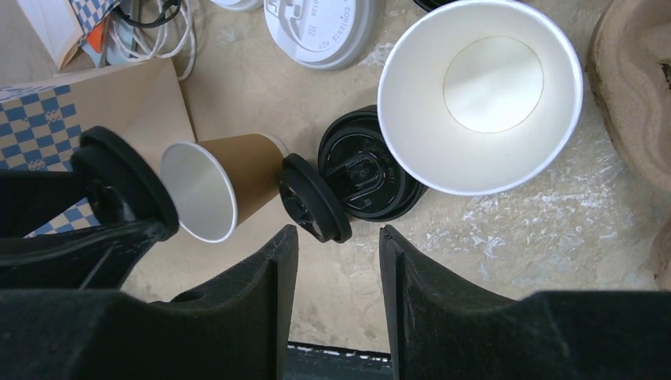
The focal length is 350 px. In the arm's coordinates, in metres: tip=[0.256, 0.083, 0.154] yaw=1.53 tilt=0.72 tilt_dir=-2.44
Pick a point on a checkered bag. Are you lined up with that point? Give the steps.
Checkered bag: pixel (40, 128)
Going straight down, the gripper lands at: (436, 154)
Gap right in the picture ≈ -0.292 m
Gap up in the picture ≈ 0.016 m
Picture right, in the arm's axes = (cos(yaw), sin(yaw)) = (cos(1.53), sin(1.53)) = (0.041, 0.999)
Picture up, in the arm's axes = (-sin(yaw), cos(yaw)) = (-0.999, 0.041)
Move = gap right × picture right + gap up × picture up = -0.292 × (0.041, 0.999) + 0.016 × (-0.999, 0.041) = (-0.028, -0.291) m
New position = tip + move = (0.256, 0.083) + (-0.028, -0.291) = (0.228, -0.208) m
Distance to move = √((-0.028)² + (-0.291)²) = 0.292 m
Lined up (within 0.02 m)? 0.292 ≥ 0.02, so no
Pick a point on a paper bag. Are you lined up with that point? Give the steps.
Paper bag: pixel (124, 98)
Going straight down, the gripper lands at: (436, 154)
Gap right in the picture ≈ -0.291 m
Gap up in the picture ≈ 0.034 m
Picture right, in the arm's axes = (cos(yaw), sin(yaw)) = (cos(1.53), sin(1.53)) = (0.041, 0.999)
Picture up, in the arm's axes = (-sin(yaw), cos(yaw)) = (-0.999, 0.041)
Move = gap right × picture right + gap up × picture up = -0.291 × (0.041, 0.999) + 0.034 × (-0.999, 0.041) = (-0.046, -0.289) m
New position = tip + move = (0.256, 0.083) + (-0.046, -0.289) = (0.210, -0.206) m
Distance to move = √((-0.046)² + (-0.289)²) = 0.293 m
Lined up (within 0.02 m)? 0.293 ≥ 0.02, so no
